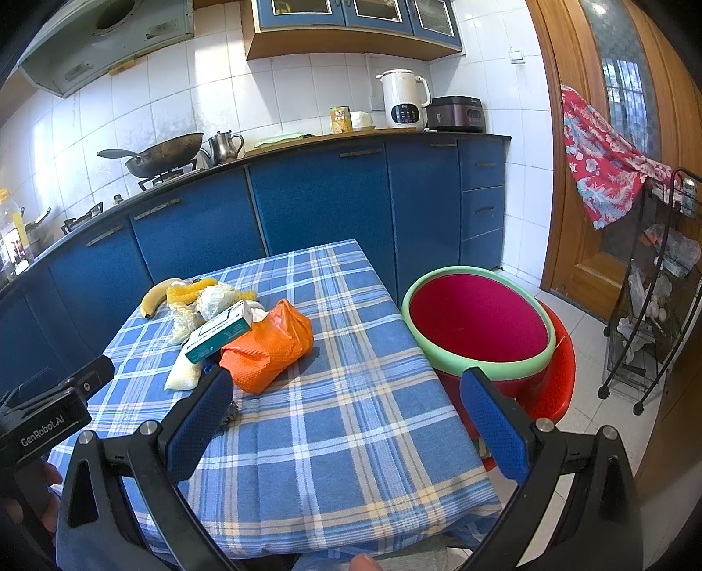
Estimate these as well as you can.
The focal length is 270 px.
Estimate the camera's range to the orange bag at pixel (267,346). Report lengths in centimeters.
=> 26.3 cm.
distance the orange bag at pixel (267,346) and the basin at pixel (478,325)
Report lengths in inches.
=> 16.0 in.
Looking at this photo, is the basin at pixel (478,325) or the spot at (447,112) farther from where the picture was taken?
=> The spot at (447,112).
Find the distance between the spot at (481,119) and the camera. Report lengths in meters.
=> 1.088 m.
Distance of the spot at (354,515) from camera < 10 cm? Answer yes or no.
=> No.
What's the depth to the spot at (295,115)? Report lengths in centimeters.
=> 109.3 cm.
